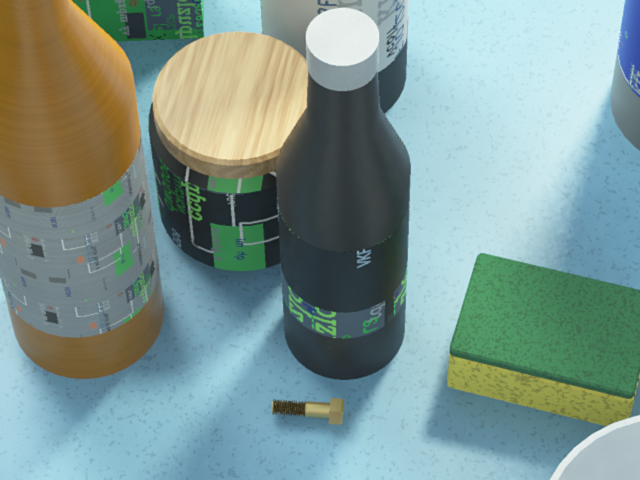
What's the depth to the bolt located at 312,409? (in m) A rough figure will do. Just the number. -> 1.07
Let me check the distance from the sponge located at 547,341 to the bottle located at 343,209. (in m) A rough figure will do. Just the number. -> 0.14
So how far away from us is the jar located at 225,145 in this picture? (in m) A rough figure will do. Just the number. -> 1.05
